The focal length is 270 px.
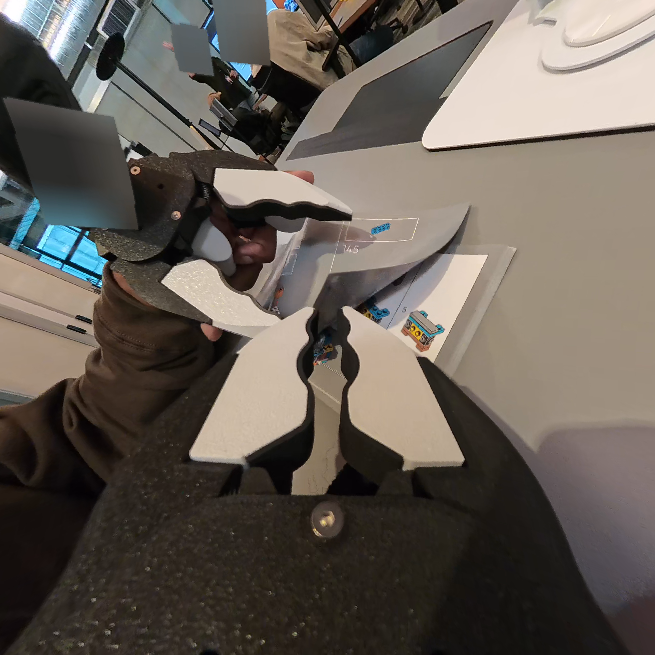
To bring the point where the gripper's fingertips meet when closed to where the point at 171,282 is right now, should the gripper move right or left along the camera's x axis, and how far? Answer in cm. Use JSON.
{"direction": "left", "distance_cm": 9.3}

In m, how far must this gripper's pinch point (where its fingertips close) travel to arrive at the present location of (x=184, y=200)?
0.12

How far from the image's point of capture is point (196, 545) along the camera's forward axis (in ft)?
0.15

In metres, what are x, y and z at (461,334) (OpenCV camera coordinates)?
(0.071, 0.004, 0.145)

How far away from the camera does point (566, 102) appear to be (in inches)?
6.17

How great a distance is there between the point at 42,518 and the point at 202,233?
367mm

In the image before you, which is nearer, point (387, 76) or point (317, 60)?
point (387, 76)

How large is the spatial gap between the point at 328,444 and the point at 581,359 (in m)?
0.14

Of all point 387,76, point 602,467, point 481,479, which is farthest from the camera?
point 387,76

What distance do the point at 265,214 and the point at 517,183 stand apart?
15.7 cm

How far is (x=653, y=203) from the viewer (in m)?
0.11

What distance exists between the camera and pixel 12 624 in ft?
0.82

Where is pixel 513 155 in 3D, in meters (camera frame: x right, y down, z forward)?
(0.117, -0.108, 0.173)

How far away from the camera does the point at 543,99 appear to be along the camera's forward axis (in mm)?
169

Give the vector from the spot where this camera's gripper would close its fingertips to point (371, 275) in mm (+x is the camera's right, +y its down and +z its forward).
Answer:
(28, -25, 31)

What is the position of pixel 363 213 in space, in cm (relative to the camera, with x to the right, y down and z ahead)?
(3.3, -10.4, 25.1)

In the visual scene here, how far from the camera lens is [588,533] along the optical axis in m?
0.09

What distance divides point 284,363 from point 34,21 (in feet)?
17.54

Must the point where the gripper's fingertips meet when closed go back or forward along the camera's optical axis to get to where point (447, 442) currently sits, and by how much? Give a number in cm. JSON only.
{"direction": "back", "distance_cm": 7.6}

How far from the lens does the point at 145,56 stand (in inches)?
179.58

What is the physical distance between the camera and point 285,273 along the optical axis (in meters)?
0.24

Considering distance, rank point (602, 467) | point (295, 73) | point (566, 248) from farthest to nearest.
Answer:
point (295, 73), point (566, 248), point (602, 467)

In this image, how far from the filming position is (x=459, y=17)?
30.8 centimetres

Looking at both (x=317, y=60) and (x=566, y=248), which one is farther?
(x=317, y=60)

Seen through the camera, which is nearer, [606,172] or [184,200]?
[606,172]

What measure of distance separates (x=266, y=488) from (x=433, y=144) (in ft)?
0.91

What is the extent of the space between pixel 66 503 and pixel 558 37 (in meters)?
0.61
